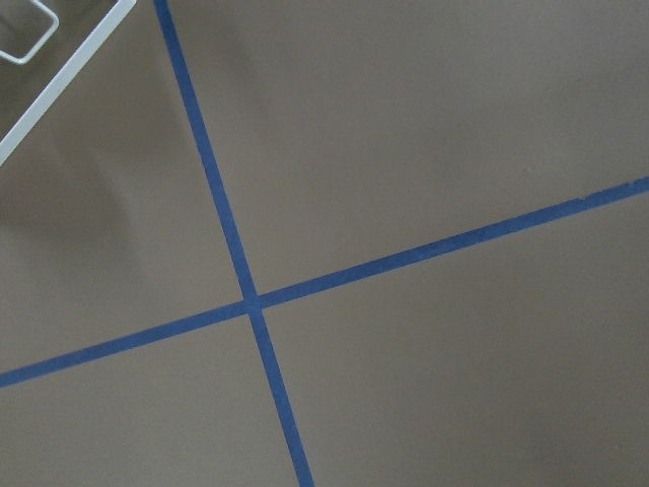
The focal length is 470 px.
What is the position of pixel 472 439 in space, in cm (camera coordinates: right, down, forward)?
(9.8, 12.9, 31.5)

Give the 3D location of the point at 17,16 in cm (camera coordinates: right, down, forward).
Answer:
(-22.2, -16.6, 33.9)

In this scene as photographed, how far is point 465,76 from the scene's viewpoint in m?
0.322

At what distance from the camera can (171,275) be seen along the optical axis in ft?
1.092

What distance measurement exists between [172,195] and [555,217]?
0.263 m

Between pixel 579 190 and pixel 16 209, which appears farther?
pixel 16 209

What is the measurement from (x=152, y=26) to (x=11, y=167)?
0.478 feet

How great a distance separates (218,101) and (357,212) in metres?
0.126

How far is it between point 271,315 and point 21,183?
0.679 feet

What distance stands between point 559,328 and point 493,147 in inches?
5.05

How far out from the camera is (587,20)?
31.7cm

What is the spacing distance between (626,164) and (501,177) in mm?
82

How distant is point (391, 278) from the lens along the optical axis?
12.67 inches

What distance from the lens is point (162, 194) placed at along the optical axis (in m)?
0.335

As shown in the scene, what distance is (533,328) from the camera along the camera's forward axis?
0.314 m

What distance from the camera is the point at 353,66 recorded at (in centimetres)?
32.8

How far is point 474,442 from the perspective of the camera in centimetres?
31.5

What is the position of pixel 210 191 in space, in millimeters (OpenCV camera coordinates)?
(-81, -39, 333)

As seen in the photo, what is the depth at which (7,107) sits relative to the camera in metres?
0.343
